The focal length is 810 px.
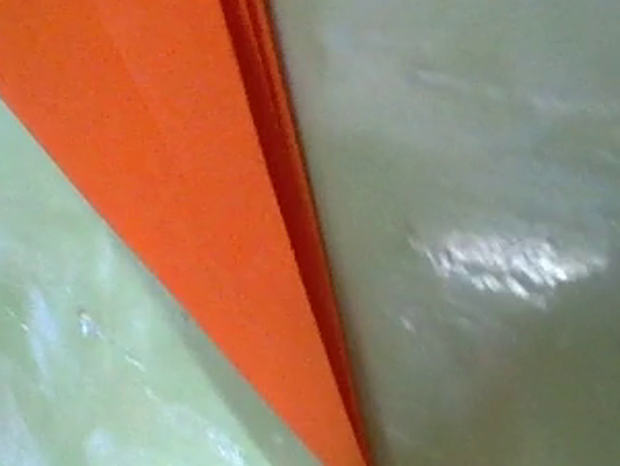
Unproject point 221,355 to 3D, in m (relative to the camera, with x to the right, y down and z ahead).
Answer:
(-0.011, 0.016, 0.102)

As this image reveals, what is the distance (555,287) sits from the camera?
66 mm

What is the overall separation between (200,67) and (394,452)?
46 mm

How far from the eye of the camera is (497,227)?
0.068 meters

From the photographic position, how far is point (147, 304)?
110 millimetres

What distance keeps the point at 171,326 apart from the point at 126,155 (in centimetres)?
2.4

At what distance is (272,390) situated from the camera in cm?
9.5

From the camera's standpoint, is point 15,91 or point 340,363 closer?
point 340,363

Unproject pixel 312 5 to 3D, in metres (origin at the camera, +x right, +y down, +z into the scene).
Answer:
(0.000, -0.021, 0.074)

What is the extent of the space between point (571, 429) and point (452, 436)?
0.014 metres

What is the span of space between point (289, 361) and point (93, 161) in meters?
0.039

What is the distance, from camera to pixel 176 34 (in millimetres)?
85

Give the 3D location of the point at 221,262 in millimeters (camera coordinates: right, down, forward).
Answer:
(-10, 4, 93)

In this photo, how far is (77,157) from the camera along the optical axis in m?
0.109

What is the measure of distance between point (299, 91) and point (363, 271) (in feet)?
0.061

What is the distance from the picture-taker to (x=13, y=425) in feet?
0.526

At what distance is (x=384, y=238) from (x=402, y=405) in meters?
0.018

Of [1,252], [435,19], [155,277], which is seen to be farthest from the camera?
[1,252]

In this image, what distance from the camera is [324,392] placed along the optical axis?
0.287 feet

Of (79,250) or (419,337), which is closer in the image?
(419,337)

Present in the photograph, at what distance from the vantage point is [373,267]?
7.9 centimetres

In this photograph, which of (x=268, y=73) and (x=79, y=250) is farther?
(x=79, y=250)

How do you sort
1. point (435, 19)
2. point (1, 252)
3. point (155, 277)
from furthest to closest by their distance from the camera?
1. point (1, 252)
2. point (155, 277)
3. point (435, 19)
